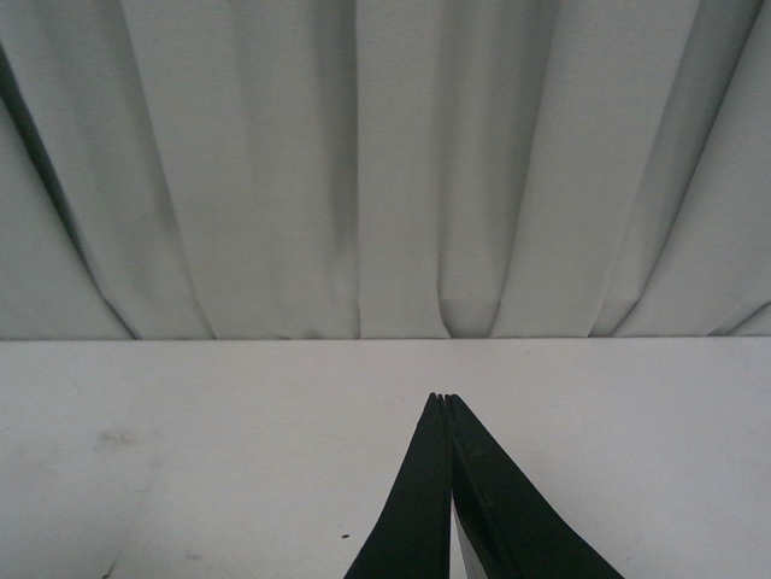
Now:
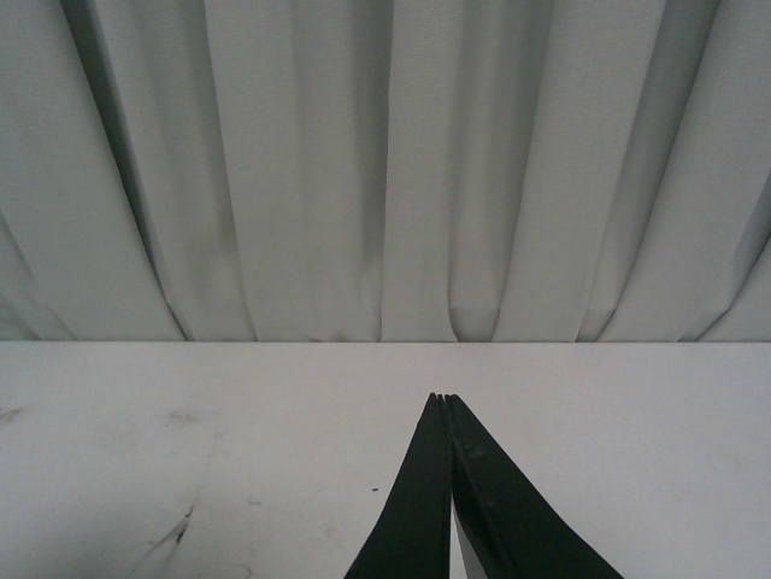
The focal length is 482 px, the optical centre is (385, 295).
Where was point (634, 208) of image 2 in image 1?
[670, 177]
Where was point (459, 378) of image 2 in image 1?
[453, 378]
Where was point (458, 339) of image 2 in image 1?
[451, 335]
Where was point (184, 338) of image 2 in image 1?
[130, 336]
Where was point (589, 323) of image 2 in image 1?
[606, 316]
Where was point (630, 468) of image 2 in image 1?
[662, 502]
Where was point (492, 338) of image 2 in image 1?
[491, 333]
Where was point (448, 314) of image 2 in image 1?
[439, 307]
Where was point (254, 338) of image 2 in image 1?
[212, 335]
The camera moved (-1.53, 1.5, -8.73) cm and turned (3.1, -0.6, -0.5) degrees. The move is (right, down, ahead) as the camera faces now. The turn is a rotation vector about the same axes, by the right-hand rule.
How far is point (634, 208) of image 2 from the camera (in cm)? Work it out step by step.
In image 1: (670, 177)
Lens distortion: small
Without the rotation = (670, 177) rotated by (-3.1, 0.6, 0.5) degrees = (674, 206)
Shift in x = 674 − 634 = 40 px
Pixels from centre = 674 − 385 = 289 px
Depth = (focal length × move right − pixels from centre × move ahead) ÷ shift = (482 × (-1.53) − 289 × (-8.73)) ÷ 40 = (-737.46 − (-2522.97)) ÷ 40 = 1785.51 ÷ 40 = 44.6 cm
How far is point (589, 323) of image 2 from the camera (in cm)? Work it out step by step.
In image 1: (606, 316)
Lens distortion: small
Without the rotation = (606, 316) rotated by (-3.1, 0.6, 0.5) degrees = (613, 344)
Shift in x = 613 − 589 = 24 px
Pixels from centre = 613 − 385 = 228 px
Depth = (focal length × move right − pixels from centre × move ahead) ÷ shift = (482 × (-1.53) − 228 × (-8.73)) ÷ 24 = (-737.46 − (-1990.44)) ÷ 24 = 1252.98 ÷ 24 = 52.2 cm
